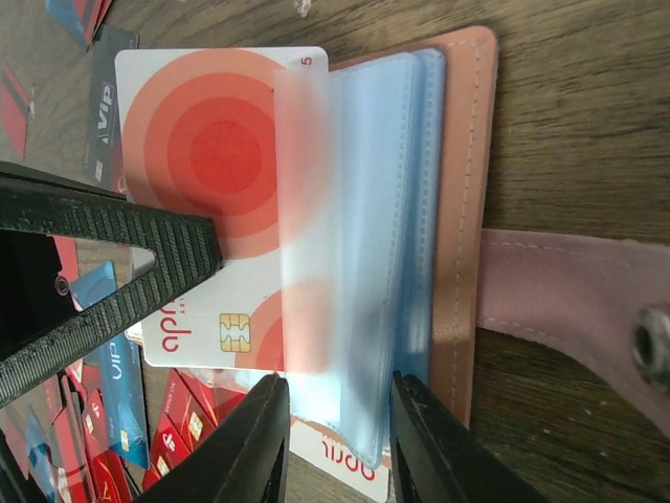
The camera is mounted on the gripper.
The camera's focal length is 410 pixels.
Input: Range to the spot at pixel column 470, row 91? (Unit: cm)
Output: Around 8.4 centimeters.
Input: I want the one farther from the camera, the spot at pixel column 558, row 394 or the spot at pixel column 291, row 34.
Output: My answer is the spot at pixel column 291, row 34.
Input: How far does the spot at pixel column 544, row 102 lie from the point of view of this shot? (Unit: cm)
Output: About 7.9 centimeters.
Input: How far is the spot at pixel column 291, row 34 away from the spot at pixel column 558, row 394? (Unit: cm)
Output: Around 11.9 centimeters, point to point.
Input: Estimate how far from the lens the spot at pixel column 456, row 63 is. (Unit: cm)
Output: I'd estimate 8.5 centimeters.
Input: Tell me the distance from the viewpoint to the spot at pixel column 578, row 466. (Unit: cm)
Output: About 7.9 centimeters.
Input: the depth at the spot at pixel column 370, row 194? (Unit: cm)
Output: Estimated at 9.3 centimeters.
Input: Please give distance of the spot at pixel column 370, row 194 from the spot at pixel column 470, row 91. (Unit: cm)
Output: About 3.0 centimeters, straight-line.
